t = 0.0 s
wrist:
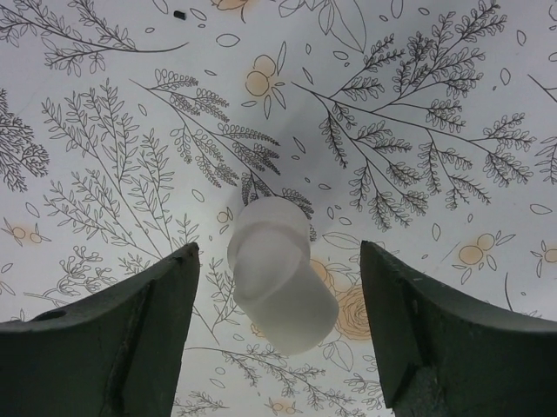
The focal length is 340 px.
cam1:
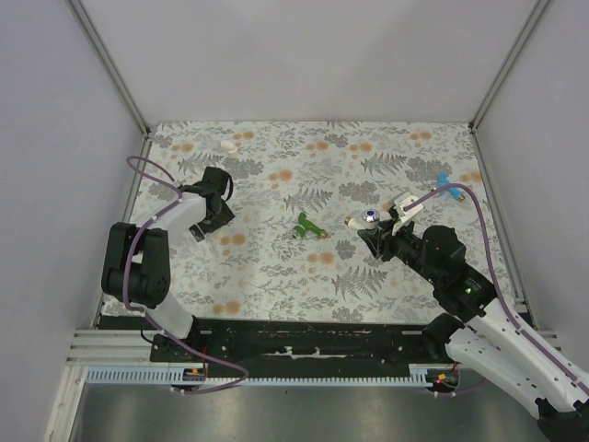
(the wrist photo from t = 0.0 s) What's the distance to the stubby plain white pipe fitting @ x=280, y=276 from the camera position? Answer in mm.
Depth: 126 millimetres.
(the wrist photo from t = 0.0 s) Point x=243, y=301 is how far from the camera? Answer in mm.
About 127 millimetres.
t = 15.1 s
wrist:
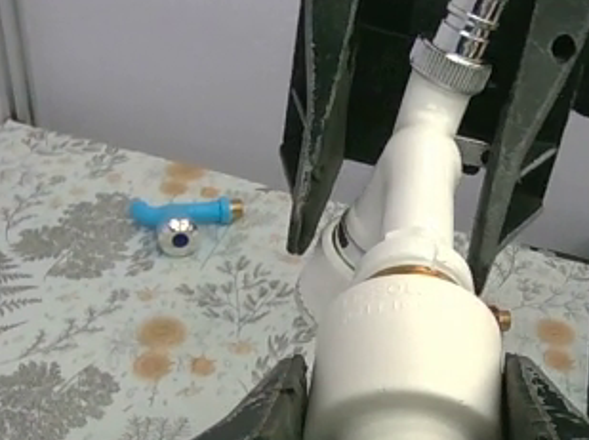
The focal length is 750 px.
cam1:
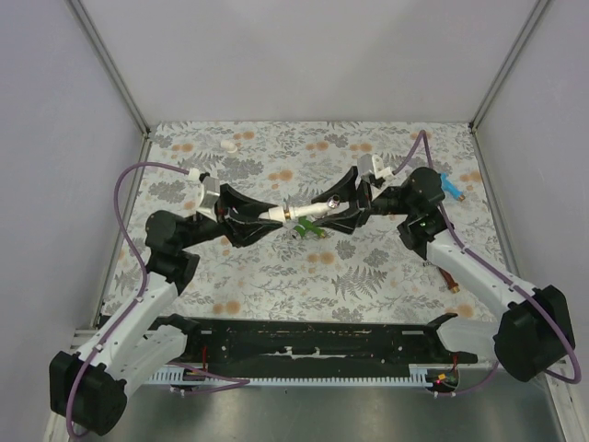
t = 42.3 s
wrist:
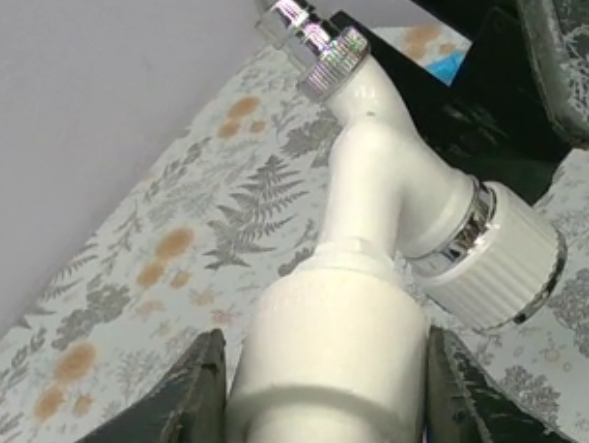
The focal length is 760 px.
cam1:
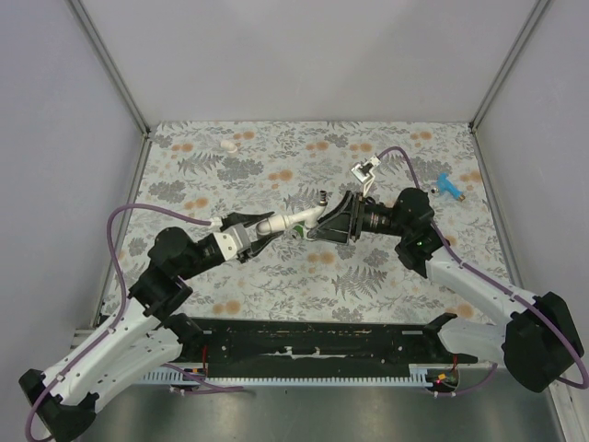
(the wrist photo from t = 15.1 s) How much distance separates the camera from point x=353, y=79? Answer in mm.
It's 262 millimetres away.
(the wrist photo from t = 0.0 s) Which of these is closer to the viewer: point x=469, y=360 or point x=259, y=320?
Point x=469, y=360 is closer to the camera.
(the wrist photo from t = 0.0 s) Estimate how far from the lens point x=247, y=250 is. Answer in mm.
133 millimetres, roughly.
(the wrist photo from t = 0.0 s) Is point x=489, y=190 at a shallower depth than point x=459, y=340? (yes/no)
no
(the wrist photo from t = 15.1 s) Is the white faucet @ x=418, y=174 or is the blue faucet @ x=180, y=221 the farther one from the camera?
The blue faucet is farther.
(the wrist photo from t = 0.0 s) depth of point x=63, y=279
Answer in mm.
The depth is 193 millimetres.
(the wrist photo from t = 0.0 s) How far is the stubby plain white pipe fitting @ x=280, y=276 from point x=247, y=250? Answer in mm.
It's about 17 millimetres.
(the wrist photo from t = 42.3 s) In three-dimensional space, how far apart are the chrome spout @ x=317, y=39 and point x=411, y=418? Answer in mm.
approx 116 millimetres
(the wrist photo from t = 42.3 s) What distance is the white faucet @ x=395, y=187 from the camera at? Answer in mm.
Close to 180 millimetres.
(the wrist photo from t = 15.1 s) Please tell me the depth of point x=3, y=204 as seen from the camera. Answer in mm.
Estimated at 799 millimetres.
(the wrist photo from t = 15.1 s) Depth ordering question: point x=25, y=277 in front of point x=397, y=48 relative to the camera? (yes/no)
no
